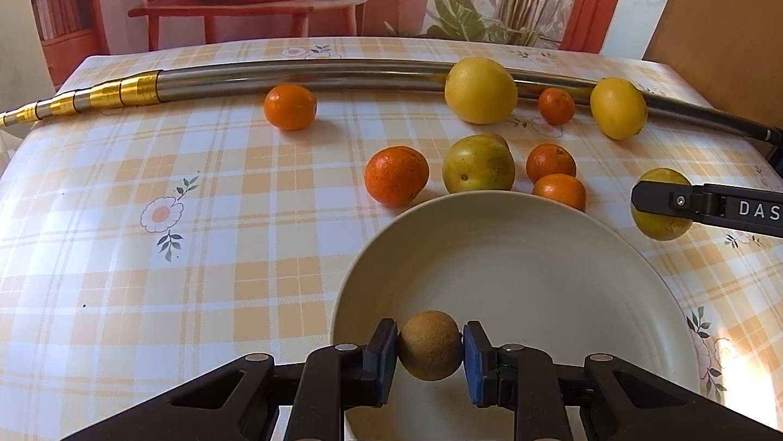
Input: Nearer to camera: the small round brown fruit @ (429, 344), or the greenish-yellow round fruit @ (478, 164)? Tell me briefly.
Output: Pretty sure it's the small round brown fruit.
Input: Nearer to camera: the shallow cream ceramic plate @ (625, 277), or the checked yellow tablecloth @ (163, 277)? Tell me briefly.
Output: Pretty sure it's the checked yellow tablecloth.
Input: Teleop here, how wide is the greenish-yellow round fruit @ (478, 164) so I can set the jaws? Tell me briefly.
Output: I'd put it at 45 mm.
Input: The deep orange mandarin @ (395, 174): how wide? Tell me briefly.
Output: Close to 35 mm.
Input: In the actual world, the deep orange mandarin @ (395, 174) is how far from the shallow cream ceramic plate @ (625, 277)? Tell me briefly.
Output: ~154 mm
